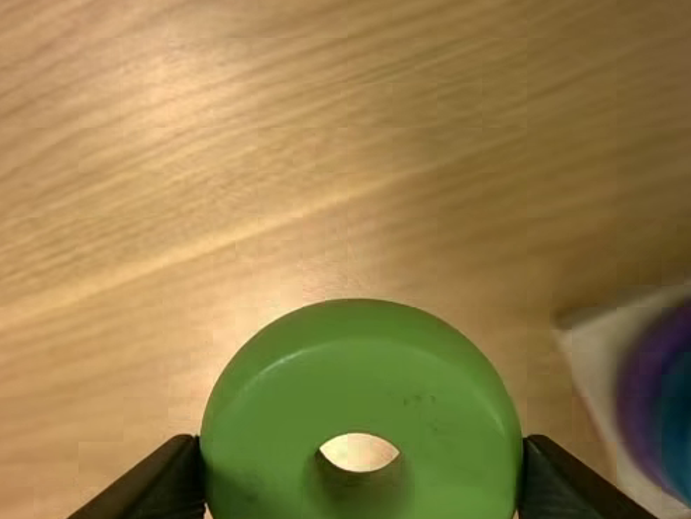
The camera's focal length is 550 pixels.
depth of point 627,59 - 20.0 cm
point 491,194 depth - 21.1 cm
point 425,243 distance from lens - 21.6 cm
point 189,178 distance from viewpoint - 22.3 cm
